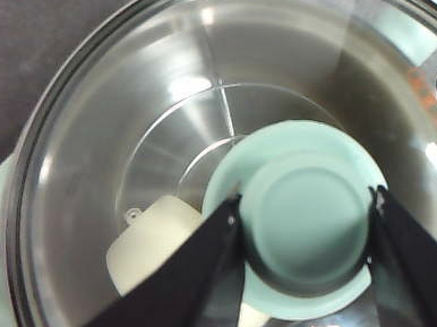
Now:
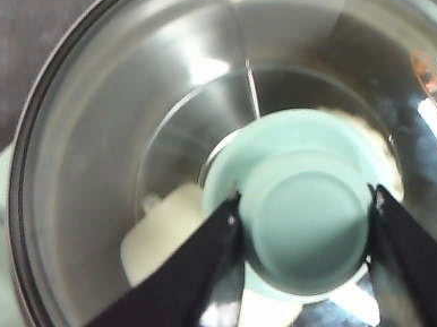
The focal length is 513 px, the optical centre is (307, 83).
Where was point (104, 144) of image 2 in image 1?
[91, 158]
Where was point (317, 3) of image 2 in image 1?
[283, 24]
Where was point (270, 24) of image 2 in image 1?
[241, 44]
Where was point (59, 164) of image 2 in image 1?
[50, 178]
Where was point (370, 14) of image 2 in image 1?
[331, 32]
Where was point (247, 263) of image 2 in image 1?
moved
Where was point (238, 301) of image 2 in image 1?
moved
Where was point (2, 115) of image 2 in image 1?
out of view
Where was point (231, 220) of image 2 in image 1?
on the gripper
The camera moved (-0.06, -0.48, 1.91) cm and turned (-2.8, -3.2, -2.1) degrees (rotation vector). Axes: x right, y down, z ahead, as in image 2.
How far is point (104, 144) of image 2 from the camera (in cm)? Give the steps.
Same point in image 1: (91, 158)
Lens distortion: small
Corrected for the turn = (91, 158) rotated by (2.8, 3.2, 2.1) degrees = (123, 124)
Parallax in y = 124 - 144 = -20 px
Pixels from centre = 124 - 83 = 41 px
Depth = (focal length * move down - pixels from centre * move ahead) / parallax = (513 * (-0.48) - 41 * 1.91) / (-20) = (-246.24 - 78.31) / (-20) = -324.55 / (-20) = 16.2 cm
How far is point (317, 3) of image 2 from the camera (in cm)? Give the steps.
Same point in image 1: (283, 24)
Lens distortion: small
Corrected for the turn = (283, 24) rotated by (2.8, 3.2, 2.1) degrees = (314, -2)
Parallax in y = -2 - 3 = -5 px, too small to triangulate
Estimated depth ~ 16.9 cm
